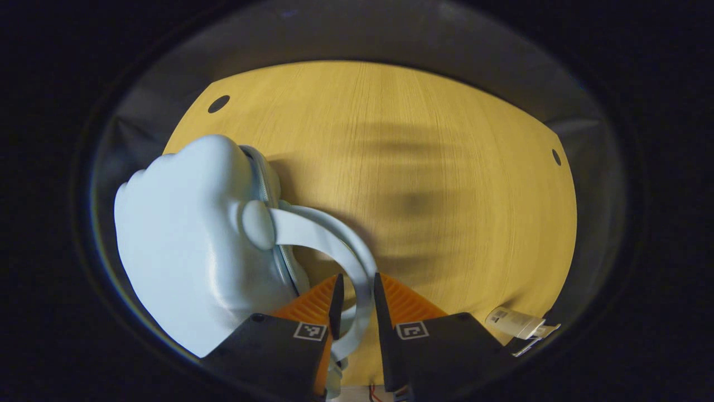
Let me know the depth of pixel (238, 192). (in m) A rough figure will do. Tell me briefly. Maybe 0.10 m.
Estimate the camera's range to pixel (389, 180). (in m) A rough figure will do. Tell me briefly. Approximately 0.21 m.
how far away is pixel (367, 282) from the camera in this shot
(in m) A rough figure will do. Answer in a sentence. Pixel (367, 282) sits about 0.13 m away.
